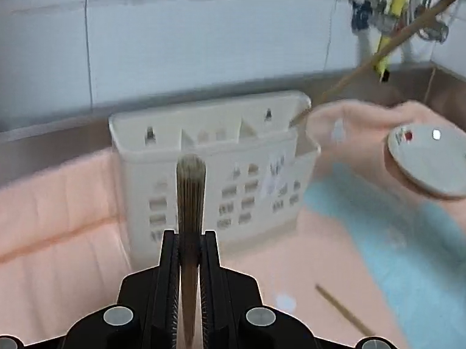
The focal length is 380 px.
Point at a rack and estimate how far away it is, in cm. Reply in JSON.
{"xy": [217, 175], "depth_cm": 29.9}
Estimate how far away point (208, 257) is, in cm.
10.9
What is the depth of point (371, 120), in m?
0.543
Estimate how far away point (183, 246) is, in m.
0.120
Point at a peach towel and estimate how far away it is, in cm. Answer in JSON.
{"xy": [41, 217], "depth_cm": 34.8}
